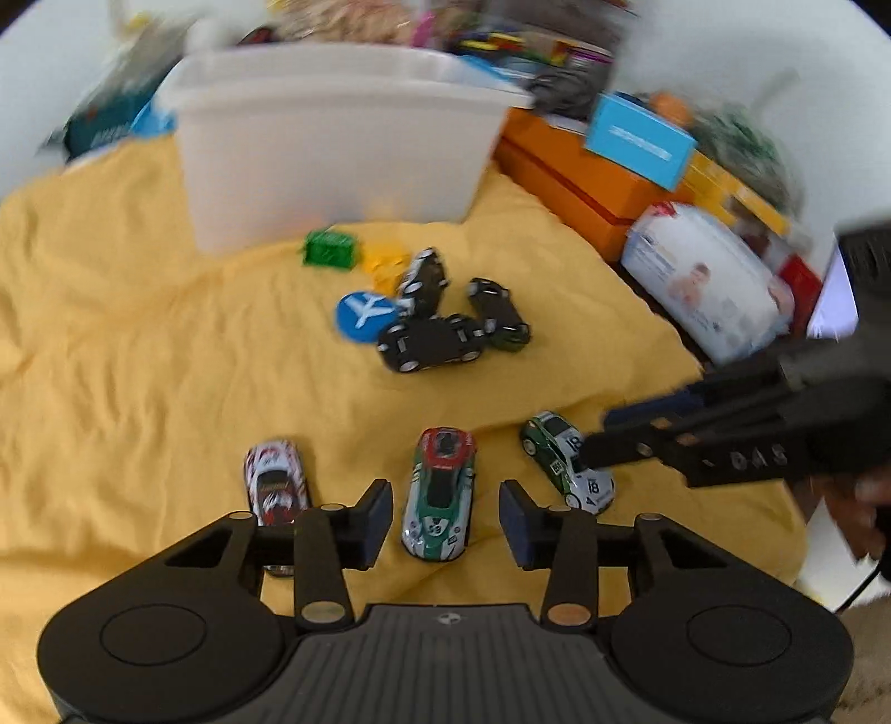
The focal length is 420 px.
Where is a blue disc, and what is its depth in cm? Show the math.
Position in the image: (365, 314)
Endpoints: (335, 314), (399, 321)
Size in the image = √((399 − 335)² + (321 − 314)²) = 64 px
Physical size ≈ 3.9 cm
Depth = focal length × physical size ÷ size in the image = 420 × 3.9 ÷ 64 = 25.6 cm
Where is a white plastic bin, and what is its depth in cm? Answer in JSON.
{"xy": [333, 139], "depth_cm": 23.0}
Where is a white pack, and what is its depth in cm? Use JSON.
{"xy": [708, 284], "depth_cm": 30.4}
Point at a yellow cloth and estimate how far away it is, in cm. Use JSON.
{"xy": [139, 333], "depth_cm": 20.3}
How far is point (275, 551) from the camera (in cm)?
8.5
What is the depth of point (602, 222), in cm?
35.9
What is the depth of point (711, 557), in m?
0.069
